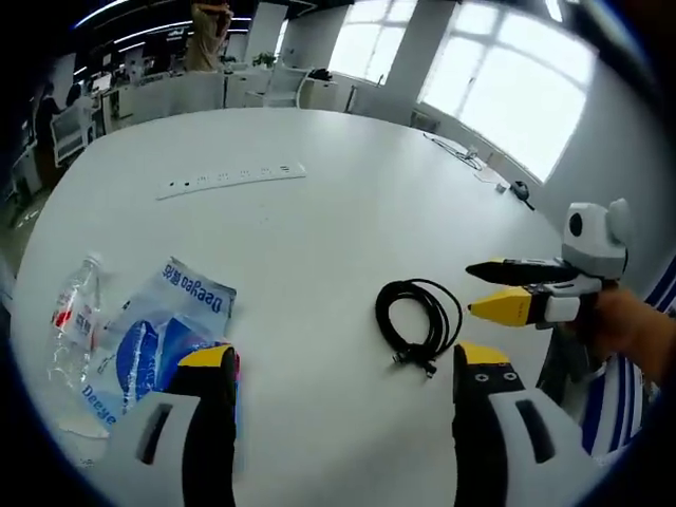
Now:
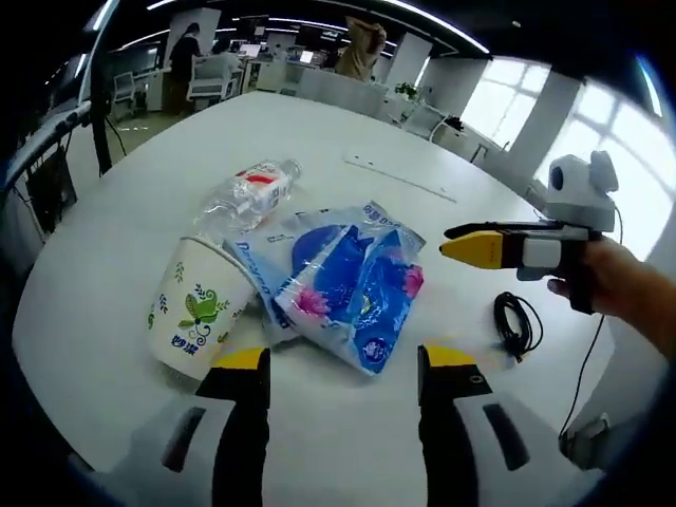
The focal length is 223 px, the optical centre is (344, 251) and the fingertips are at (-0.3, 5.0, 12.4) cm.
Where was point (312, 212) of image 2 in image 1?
[116, 317]
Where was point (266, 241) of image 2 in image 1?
[98, 374]
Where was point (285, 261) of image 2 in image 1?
[117, 386]
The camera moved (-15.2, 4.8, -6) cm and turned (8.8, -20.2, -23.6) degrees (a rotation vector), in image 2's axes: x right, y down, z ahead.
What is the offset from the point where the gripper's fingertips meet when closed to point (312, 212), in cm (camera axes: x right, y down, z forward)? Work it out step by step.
Same point in image 1: (116, 317)
Lens distortion: too large to triangulate
Depth ≈ 26.0 cm
Right of the camera = (x − centre x) × depth / focal length = (312 − 344) × 26.0 / 223 = -3.7 cm
Down from the camera = (y − centre y) × depth / focal length = (212 − 251) × 26.0 / 223 = -4.5 cm
From the fingertips = (right, down, depth) − fingertips = (-3.7, -4.5, 26.0) − (-0.3, 5.0, 12.4) = (-3.4, -9.5, 13.6) cm
Between the fingers? no
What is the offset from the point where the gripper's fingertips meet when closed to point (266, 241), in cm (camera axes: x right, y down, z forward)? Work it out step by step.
Same point in image 1: (98, 374)
Lens distortion: too large to triangulate
Depth ≈ 21.2 cm
Right of the camera ≈ -7.7 cm
Down from the camera ≈ -1.0 cm
From the fingertips = (right, down, depth) − fingertips = (-7.7, -1.0, 21.2) − (-0.3, 5.0, 12.4) = (-7.4, -6.0, 8.8) cm
Between the fingers? no
